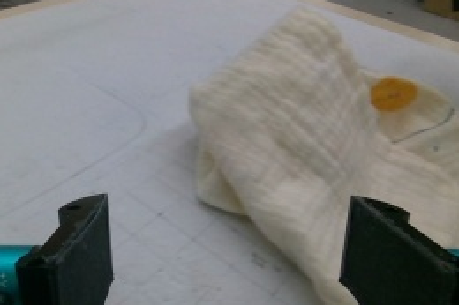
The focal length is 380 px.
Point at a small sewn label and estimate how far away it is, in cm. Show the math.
Location: (394, 92)
Endpoints: (394, 78), (394, 110)
Apparent size = 110 - 78 = 32 px
Actual size: about 2.0 cm
Depth = focal length * actual size / apparent size = 380 * 2.0 / 32 = 23.8 cm
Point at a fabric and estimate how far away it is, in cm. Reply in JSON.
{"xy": [304, 147], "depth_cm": 19.9}
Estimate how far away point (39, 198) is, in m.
0.207
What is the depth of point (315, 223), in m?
0.182
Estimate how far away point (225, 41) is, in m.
0.375
